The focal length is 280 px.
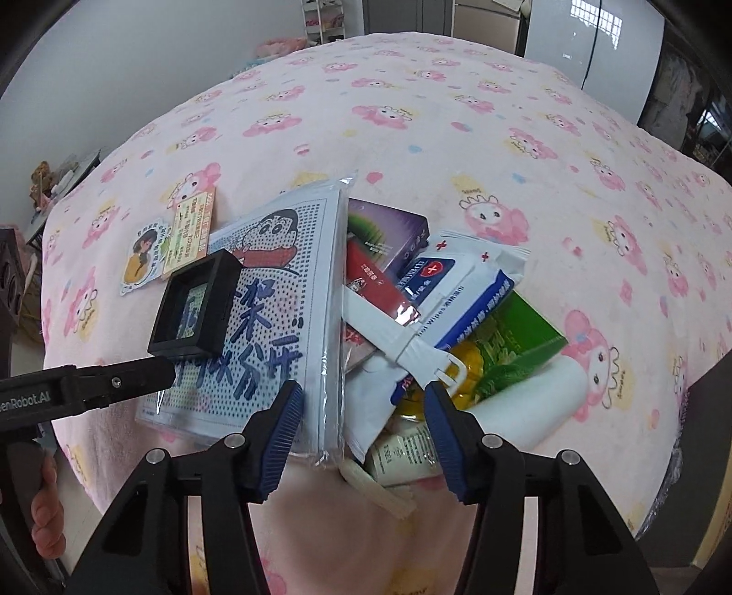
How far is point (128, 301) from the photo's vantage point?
0.652ft

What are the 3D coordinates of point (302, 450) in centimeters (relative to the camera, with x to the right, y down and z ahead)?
(-2.6, 6.2, 11.4)

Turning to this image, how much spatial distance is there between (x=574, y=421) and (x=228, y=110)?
2.215 feet

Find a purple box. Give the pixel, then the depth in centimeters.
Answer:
(389, 234), 18.6 centimeters

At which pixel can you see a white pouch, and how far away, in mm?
[375, 403], 136 mm

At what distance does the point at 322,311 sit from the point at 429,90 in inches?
19.62

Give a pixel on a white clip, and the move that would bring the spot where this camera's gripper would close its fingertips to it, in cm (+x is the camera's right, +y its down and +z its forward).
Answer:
(394,339), offset (1.5, -2.3, 1.1)

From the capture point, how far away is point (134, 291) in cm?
20.3

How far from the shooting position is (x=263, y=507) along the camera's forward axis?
14.1 centimetres

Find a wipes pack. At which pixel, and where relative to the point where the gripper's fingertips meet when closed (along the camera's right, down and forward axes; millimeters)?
(453, 284), offset (52, -52, 27)

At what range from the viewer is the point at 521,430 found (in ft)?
0.40

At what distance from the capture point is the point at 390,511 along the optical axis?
0.14 meters

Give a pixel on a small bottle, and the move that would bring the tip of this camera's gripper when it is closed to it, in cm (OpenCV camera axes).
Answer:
[403, 458], offset (2.3, 4.7, 1.6)

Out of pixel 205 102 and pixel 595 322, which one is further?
pixel 205 102

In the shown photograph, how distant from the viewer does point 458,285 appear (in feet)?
0.51

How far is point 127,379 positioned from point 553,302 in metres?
0.29

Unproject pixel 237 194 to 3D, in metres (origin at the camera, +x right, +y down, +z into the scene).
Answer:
(-0.126, -0.119, 0.250)

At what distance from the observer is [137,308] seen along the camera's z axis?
195 mm

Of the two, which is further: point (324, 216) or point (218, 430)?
point (324, 216)

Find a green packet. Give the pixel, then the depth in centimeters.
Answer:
(517, 343), 14.6 centimeters

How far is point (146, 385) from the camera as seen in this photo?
112 millimetres

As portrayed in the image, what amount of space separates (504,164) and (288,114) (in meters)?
0.31
